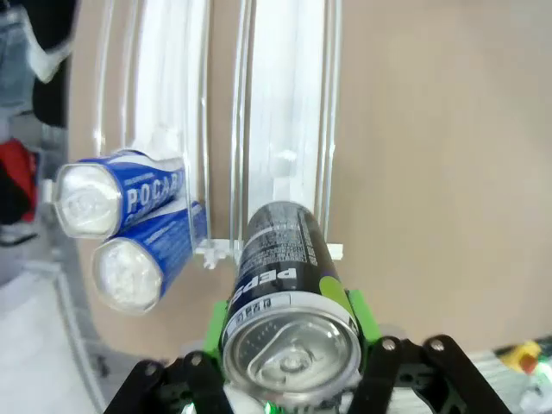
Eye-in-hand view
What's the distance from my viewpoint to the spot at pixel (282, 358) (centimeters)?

10.9 cm

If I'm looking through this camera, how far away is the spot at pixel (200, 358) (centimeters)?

10.1 cm

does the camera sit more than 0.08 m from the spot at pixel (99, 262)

yes

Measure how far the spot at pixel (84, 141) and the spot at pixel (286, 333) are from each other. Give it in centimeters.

31.3 cm

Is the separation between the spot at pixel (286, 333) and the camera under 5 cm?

no

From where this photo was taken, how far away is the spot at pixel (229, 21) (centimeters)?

25.5 cm

